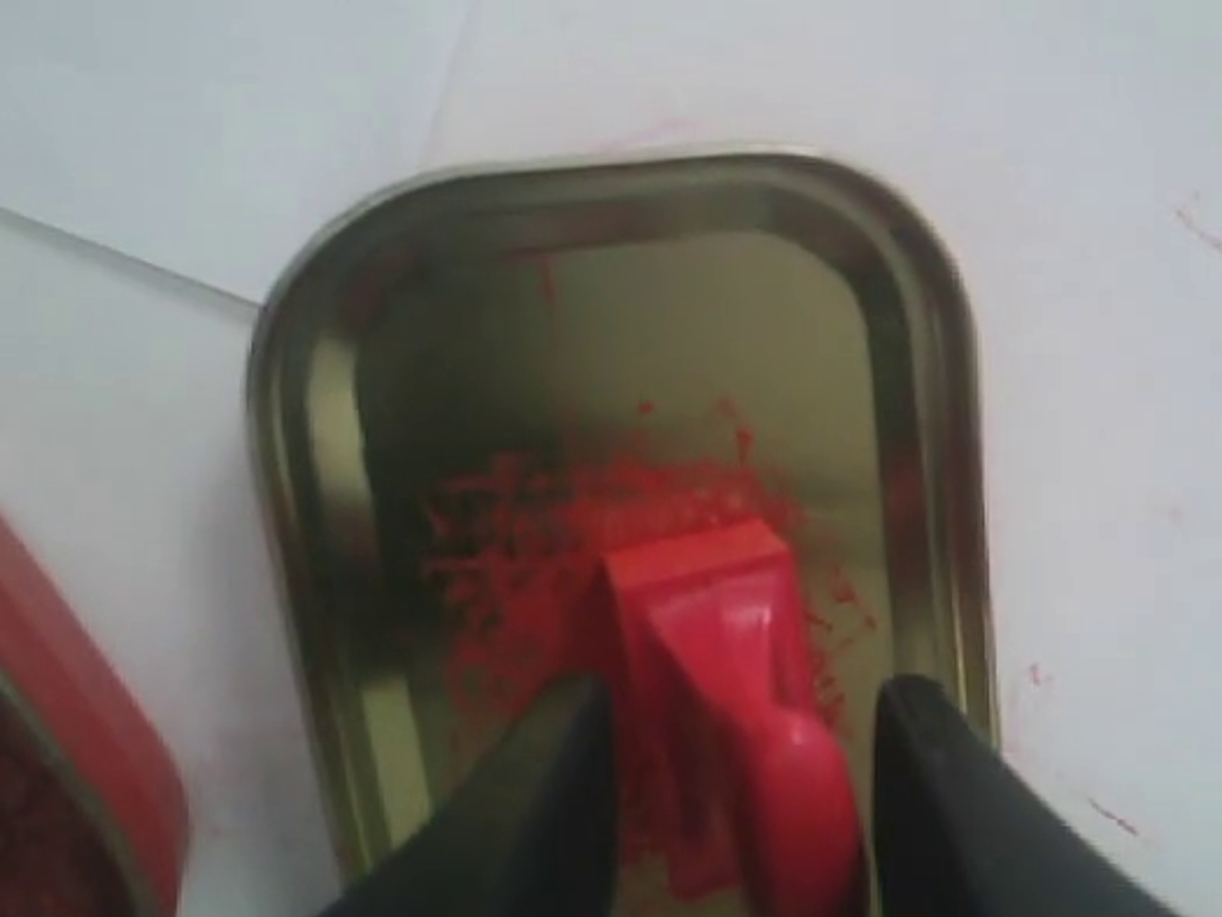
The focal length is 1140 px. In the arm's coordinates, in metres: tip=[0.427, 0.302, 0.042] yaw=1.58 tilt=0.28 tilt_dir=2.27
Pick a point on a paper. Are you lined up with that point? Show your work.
Paper: pixel (182, 133)
Where the gripper would land: (736, 810)
Gap right in the image ≈ -0.057 m
Gap up in the image ≈ 0.071 m
Image right, in the arm's axes = (cos(yaw), sin(yaw)) = (cos(1.58), sin(1.58)) = (-0.009, 1.000)
Image up, in the arm's axes = (-sin(yaw), cos(yaw)) = (-1.000, -0.009)
Move = gap right × image right + gap up × image up = -0.057 × (-0.009, 1.000) + 0.071 × (-1.000, -0.009) = (-0.070, -0.058) m
Goal = tip + move = (0.427, 0.302) + (-0.070, -0.058) = (0.357, 0.244) m
Length of the move = √((-0.070)² + (-0.058)²) = 0.091 m
Lined up (within 0.02 m)? 0.091 ≥ 0.02, so no
